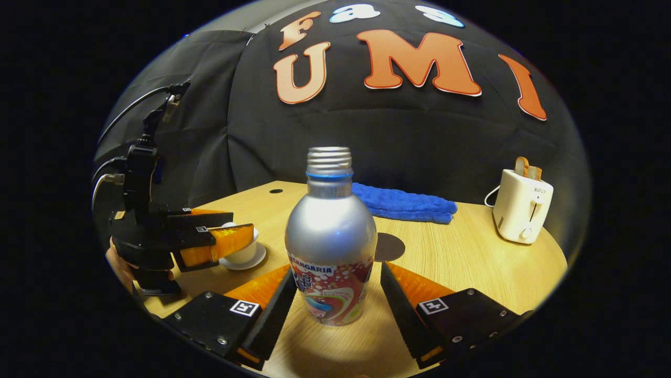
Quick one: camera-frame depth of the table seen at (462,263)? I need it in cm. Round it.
about 20 centimeters
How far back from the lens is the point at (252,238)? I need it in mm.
about 215 millimeters
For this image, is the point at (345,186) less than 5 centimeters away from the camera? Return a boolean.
false
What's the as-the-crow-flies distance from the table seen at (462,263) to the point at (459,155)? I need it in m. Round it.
about 0.33 meters
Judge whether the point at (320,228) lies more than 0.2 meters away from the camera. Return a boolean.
false
